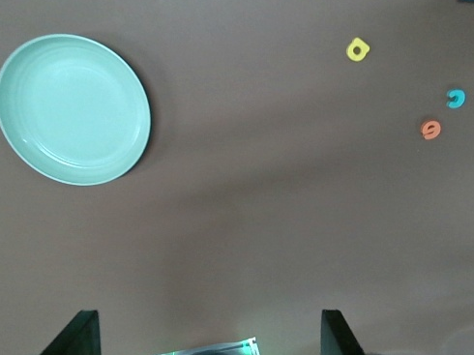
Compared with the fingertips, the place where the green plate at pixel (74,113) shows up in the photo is higher.
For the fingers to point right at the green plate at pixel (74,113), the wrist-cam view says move up.
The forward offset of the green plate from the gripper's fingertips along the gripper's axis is 0.352 meters.
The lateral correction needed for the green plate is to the left.
